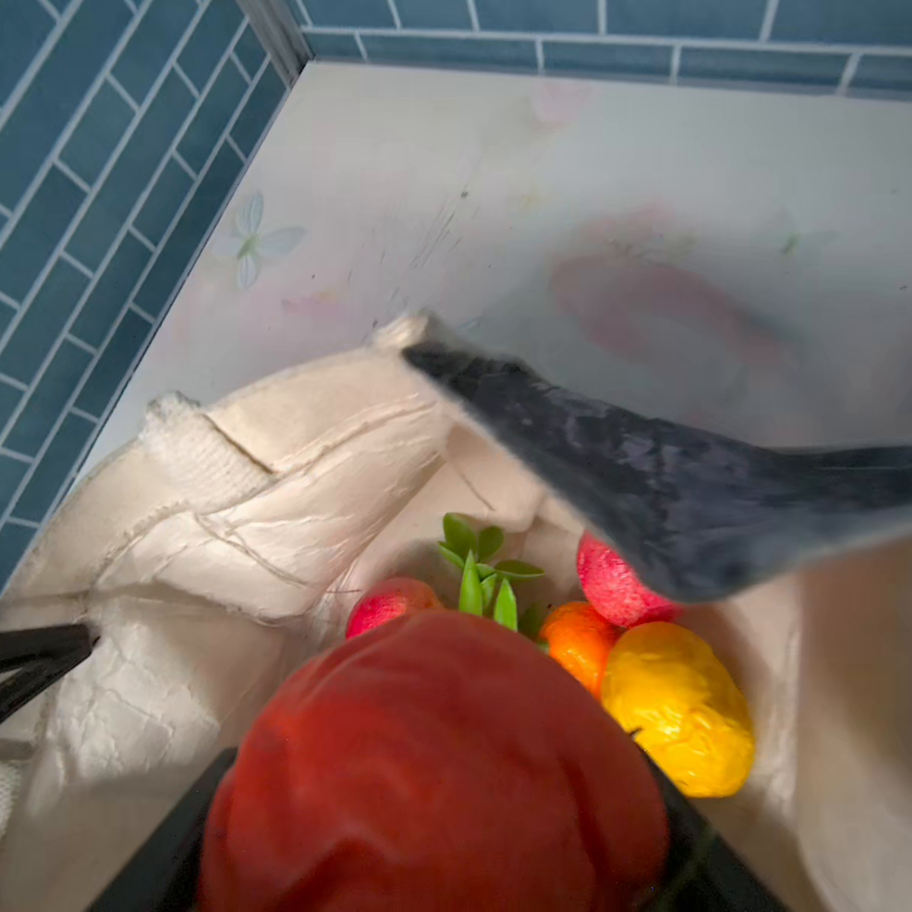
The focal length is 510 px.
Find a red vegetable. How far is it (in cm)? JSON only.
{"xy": [436, 777], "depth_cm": 6.2}
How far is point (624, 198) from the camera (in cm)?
41.0
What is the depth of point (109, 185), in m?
0.522
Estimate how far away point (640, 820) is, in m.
0.067
